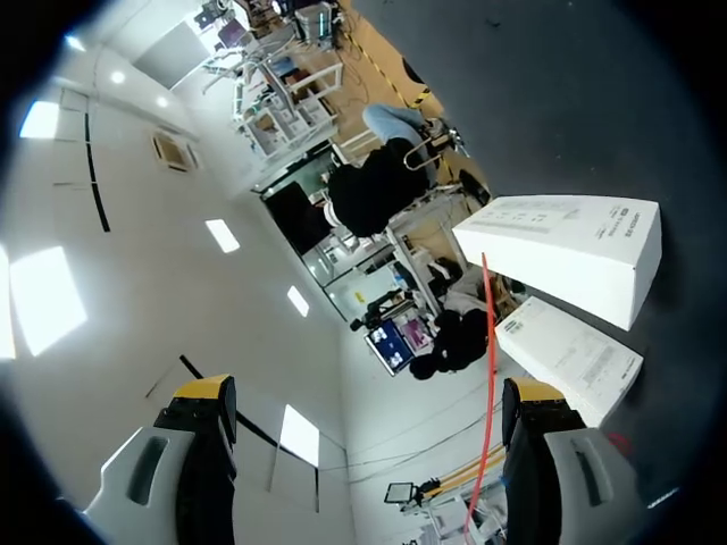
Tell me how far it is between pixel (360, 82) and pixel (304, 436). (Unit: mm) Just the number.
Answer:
3945
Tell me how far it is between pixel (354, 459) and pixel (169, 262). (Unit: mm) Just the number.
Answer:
3181
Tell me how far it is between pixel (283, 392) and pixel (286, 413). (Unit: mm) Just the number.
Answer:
294
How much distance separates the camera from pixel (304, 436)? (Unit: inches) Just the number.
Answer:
86
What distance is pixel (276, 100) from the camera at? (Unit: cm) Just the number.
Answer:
329
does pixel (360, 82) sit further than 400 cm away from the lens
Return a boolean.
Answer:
false
